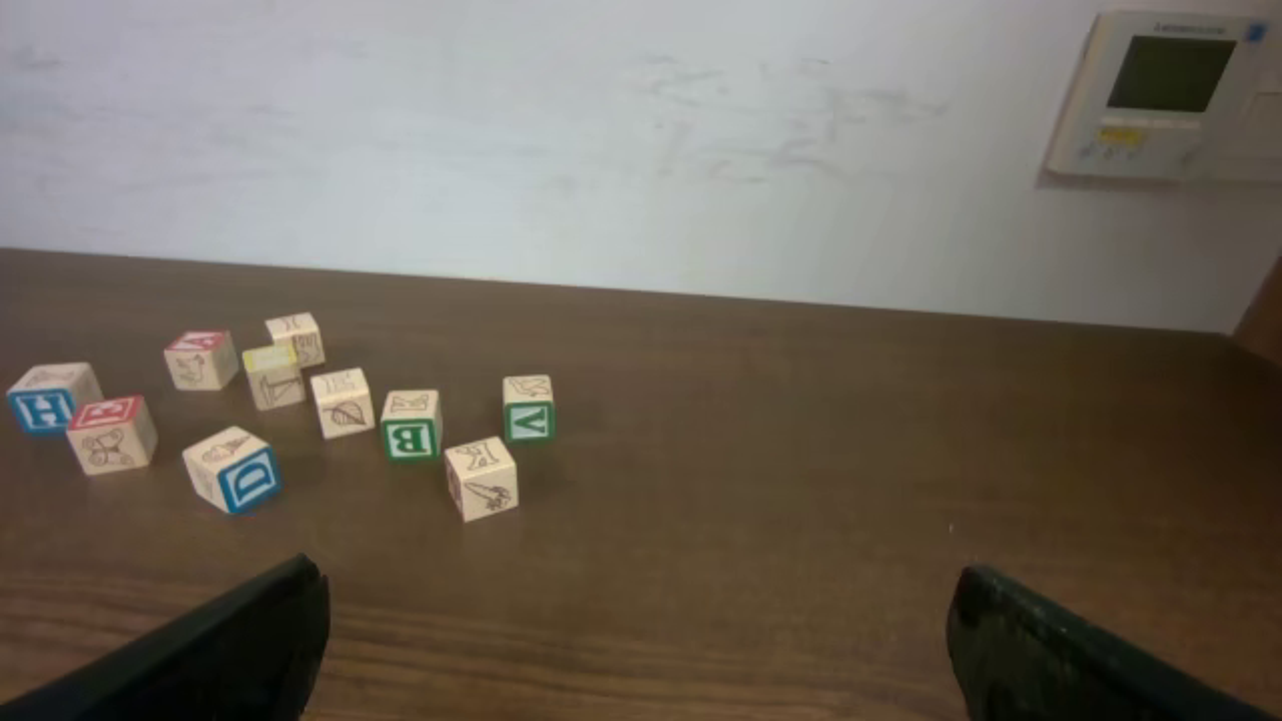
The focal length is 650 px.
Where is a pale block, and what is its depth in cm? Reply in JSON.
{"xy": [477, 461], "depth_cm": 34.3}
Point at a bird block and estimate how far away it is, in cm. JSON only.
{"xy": [233, 469], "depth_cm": 33.1}
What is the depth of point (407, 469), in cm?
38.1
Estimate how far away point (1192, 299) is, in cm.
61.3
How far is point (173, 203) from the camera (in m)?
0.60
